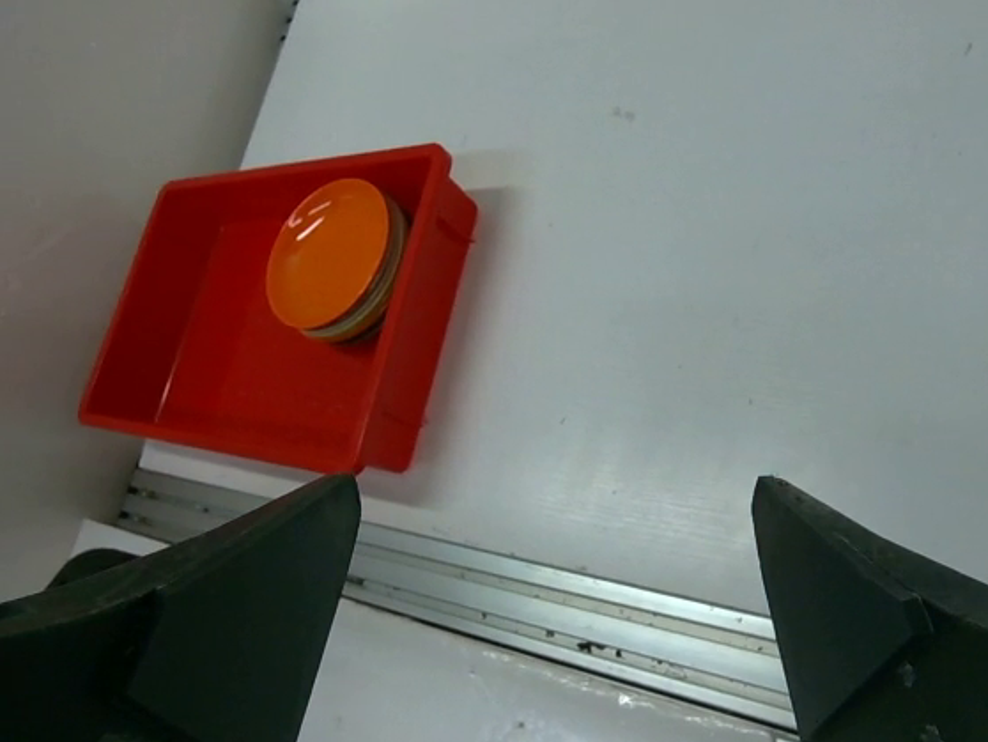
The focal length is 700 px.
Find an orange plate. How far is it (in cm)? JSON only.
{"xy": [328, 250], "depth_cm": 64.6}
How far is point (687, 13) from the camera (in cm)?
59.9
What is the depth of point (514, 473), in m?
0.55
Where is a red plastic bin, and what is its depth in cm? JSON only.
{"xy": [199, 367], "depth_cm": 78.2}
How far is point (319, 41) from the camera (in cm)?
86.8
